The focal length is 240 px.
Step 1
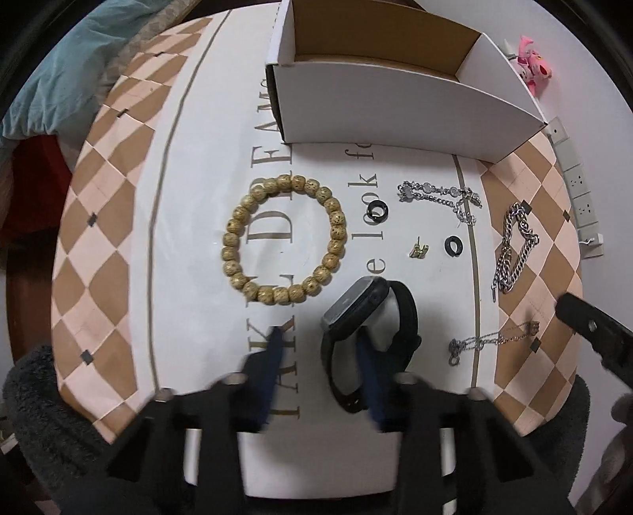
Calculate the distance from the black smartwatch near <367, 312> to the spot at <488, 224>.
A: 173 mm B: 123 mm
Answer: B
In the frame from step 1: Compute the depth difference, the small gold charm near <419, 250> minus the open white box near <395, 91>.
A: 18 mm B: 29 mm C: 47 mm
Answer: C
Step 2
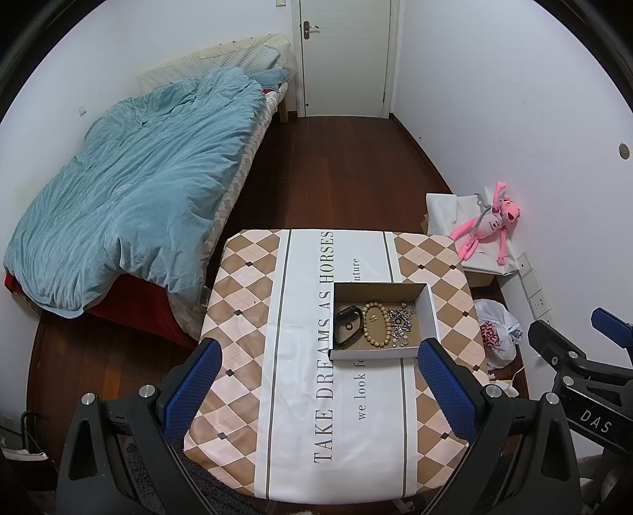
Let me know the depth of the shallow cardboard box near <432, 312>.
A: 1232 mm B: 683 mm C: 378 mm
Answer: C
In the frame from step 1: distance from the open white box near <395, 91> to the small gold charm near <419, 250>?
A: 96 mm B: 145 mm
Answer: A
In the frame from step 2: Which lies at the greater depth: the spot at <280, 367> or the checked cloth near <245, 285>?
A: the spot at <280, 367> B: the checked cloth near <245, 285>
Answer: B
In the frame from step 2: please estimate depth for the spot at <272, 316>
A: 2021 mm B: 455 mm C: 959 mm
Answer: B
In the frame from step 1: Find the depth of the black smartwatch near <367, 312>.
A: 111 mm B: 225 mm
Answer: A
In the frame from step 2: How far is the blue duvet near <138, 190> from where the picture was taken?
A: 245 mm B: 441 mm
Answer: B
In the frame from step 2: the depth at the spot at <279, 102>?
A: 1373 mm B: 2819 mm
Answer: A
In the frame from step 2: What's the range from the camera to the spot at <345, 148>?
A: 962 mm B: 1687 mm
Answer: B
